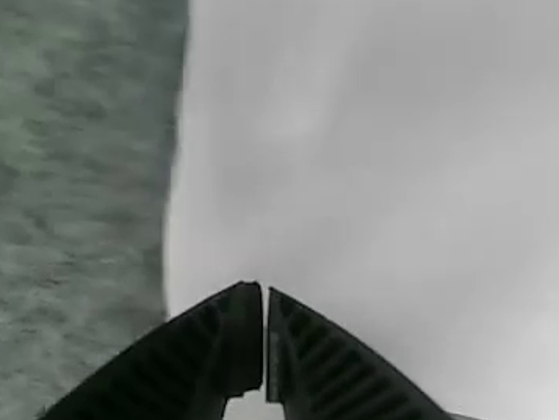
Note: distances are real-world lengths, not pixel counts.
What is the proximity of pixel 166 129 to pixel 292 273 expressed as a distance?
4.1 centimetres

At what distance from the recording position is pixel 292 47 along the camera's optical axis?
0.131 m

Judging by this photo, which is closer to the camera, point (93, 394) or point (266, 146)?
point (93, 394)

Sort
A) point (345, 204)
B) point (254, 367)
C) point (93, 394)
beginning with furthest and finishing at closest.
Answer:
1. point (345, 204)
2. point (254, 367)
3. point (93, 394)

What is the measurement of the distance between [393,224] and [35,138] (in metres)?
0.076

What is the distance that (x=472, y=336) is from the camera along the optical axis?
16.0 cm

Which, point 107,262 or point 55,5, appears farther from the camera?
point 107,262

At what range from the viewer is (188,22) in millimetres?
130

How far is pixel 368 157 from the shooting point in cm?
13.8

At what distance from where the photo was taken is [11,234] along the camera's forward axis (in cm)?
16.1

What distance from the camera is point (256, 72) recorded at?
134 mm

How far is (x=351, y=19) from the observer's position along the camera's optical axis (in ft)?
0.418

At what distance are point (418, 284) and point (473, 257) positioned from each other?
0.013 metres

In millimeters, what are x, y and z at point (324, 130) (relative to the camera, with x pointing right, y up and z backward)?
(9, 15, -135)

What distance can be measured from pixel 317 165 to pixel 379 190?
14 millimetres

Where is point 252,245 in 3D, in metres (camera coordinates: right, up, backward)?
(-0.006, -0.008, -0.152)

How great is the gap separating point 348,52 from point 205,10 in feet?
0.089

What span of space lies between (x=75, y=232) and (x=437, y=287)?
0.081 metres

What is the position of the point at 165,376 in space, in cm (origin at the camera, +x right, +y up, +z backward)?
(-1.7, -2.5, -10.6)

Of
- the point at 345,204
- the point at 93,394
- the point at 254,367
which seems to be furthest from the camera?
the point at 345,204

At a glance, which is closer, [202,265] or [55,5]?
[55,5]

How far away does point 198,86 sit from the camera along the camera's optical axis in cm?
13.7

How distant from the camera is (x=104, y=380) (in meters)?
0.104
